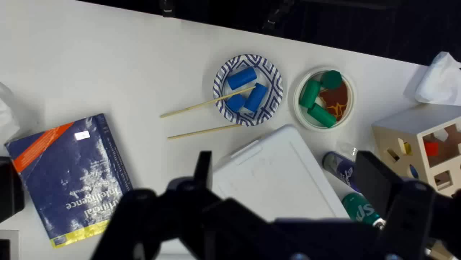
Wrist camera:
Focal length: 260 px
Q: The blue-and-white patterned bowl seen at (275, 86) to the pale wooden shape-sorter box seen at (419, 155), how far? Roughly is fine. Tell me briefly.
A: Straight line: 307 mm.
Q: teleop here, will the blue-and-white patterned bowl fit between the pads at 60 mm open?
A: no
